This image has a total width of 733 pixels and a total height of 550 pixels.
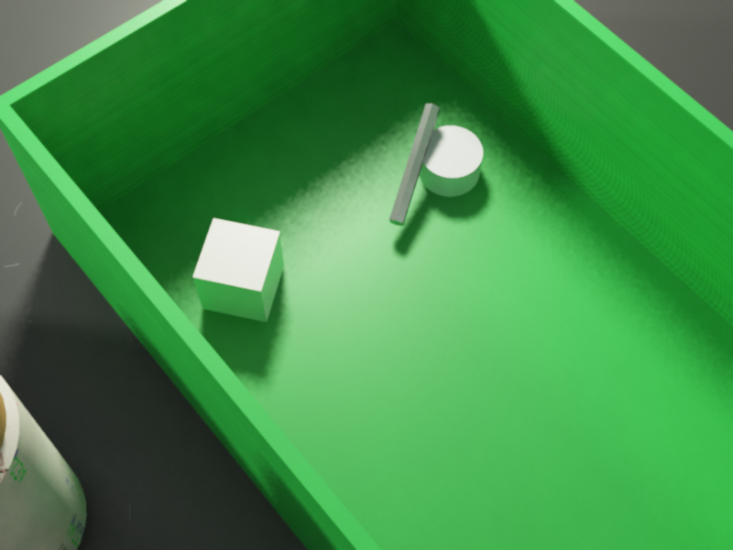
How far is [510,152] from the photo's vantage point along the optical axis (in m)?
0.641

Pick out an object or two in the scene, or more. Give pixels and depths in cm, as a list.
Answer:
- cap [452, 161]: 61.3 cm

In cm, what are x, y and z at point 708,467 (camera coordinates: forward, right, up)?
(54.8, 17.4, -9.8)

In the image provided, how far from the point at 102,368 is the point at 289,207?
139 millimetres

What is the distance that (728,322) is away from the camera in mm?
587

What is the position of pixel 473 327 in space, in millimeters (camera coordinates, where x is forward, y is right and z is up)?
(586, 58, -29)

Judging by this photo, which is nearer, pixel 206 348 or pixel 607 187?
pixel 206 348

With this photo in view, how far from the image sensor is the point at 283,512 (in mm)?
522

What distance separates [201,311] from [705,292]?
0.906 feet

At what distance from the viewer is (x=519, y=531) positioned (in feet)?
1.747

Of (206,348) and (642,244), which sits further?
(642,244)

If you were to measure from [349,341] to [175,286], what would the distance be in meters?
0.102

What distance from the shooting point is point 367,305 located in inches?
23.31

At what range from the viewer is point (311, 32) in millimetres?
636

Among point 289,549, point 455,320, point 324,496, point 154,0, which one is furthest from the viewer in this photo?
point 154,0

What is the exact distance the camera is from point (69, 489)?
50.3 centimetres

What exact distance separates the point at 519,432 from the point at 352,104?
0.229m

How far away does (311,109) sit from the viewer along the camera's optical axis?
0.656 m
